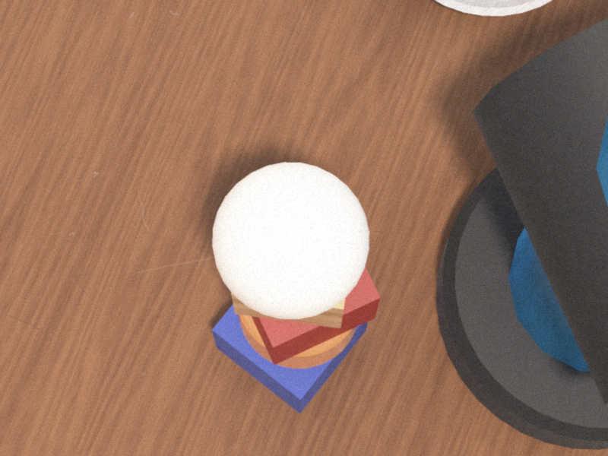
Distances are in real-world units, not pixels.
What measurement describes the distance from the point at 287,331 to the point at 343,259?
0.070 meters

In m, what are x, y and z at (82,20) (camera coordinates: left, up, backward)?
(0.083, 0.077, -0.660)

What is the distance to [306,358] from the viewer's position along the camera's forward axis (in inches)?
22.46

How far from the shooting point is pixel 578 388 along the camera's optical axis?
1.953 feet

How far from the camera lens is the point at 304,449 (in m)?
0.625

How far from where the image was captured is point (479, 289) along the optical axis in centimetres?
60.3

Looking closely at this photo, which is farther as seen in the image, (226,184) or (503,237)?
(226,184)

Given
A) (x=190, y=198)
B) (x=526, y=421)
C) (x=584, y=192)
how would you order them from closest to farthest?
(x=584, y=192)
(x=526, y=421)
(x=190, y=198)

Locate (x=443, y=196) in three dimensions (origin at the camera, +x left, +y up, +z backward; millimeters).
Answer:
(-51, 12, -646)

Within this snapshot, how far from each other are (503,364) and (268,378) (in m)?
0.080

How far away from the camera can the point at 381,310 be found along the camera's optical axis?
0.636 metres

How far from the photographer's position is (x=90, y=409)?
628 millimetres

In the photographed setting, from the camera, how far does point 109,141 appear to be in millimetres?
650

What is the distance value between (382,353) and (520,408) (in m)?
0.060

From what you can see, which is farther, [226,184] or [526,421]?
[226,184]

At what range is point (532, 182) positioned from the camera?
0.474 metres

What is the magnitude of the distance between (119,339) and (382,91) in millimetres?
133
